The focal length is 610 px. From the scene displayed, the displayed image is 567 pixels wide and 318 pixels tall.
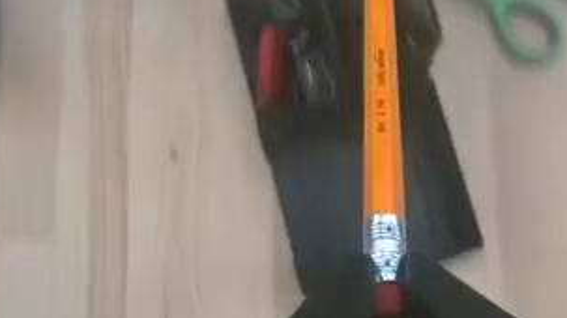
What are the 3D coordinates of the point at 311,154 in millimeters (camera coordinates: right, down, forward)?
(18, -3, 376)

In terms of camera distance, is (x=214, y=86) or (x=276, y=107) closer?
(x=276, y=107)

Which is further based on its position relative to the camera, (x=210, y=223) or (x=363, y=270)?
(x=210, y=223)

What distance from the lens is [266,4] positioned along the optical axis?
37.9cm

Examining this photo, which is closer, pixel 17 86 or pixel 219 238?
pixel 219 238

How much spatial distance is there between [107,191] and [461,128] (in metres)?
0.23

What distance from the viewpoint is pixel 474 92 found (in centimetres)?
38.5

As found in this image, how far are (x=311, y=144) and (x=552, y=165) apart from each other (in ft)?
0.51

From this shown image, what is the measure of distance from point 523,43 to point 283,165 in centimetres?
17.7

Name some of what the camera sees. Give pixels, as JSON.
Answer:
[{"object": "black organizer", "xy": [356, 131]}, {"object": "orange pencil", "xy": [377, 57]}]

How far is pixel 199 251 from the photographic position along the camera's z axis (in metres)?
0.39

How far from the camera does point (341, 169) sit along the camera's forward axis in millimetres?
374

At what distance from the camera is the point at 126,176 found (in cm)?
40.1

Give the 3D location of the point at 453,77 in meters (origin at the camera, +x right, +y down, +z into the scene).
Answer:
(0.112, -0.053, 0.389)

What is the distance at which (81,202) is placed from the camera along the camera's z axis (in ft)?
1.32

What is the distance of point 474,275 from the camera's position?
36.3cm

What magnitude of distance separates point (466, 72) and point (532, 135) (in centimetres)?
5.9

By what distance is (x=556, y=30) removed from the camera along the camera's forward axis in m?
0.38
